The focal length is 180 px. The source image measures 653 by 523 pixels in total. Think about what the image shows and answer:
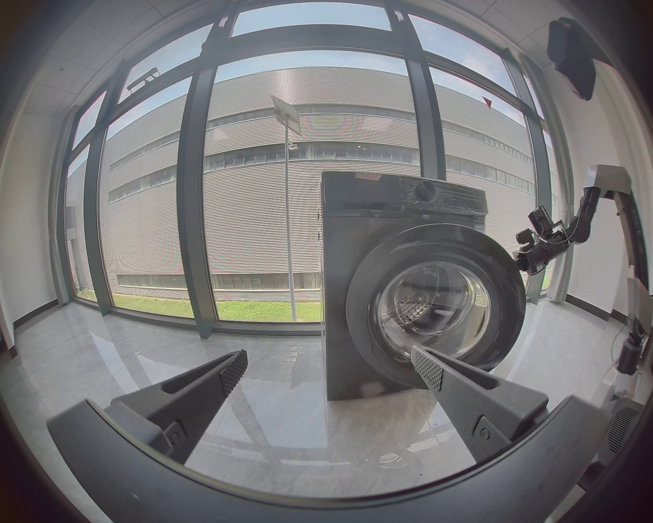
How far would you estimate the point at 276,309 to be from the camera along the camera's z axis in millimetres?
1145

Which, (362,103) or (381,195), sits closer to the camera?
(381,195)

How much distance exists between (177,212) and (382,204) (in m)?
1.104

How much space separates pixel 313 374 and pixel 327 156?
1182mm

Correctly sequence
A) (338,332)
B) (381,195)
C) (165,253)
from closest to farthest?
1. (381,195)
2. (338,332)
3. (165,253)

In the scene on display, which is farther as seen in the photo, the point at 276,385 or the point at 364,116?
the point at 364,116

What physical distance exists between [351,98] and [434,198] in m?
0.939

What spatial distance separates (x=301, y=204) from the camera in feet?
3.302

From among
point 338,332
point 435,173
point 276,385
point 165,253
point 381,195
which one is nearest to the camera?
point 381,195

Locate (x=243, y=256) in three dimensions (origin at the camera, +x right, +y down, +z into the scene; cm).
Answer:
(-52.5, -2.7, 106.6)

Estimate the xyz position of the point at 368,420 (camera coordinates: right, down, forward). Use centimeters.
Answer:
(16.0, 60.6, 52.2)

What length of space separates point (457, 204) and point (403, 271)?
282 mm

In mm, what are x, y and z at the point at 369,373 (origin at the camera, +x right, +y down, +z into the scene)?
(160, 415, 578)

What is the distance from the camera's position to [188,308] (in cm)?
111.3

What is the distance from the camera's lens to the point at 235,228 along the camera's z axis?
102.9 centimetres

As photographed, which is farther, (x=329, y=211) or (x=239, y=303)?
(x=239, y=303)

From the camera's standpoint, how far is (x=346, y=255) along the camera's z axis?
1.583 ft

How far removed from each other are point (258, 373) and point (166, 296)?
103.0 cm

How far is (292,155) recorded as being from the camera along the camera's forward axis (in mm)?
942

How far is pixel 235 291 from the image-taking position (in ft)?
3.656

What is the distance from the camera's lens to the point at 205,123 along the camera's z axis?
0.854m

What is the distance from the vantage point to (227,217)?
1.010 metres

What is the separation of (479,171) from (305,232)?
1.340 metres
